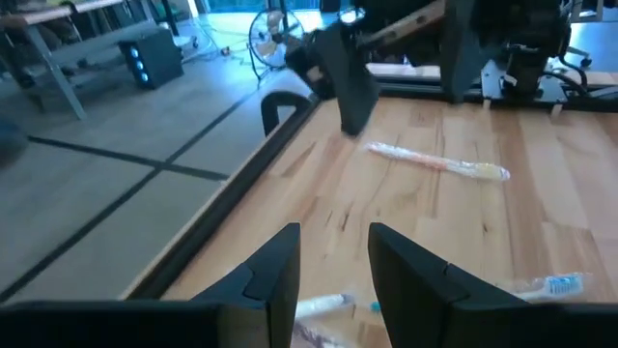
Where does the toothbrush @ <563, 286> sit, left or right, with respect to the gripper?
right
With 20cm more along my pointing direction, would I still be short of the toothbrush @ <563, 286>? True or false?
False.
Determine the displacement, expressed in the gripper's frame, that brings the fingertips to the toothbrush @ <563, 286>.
Right by 21.3cm, then down by 13.0cm, then forward by 12.9cm.
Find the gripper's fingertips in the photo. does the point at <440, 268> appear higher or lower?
Lower.
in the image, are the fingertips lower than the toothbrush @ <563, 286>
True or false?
False.
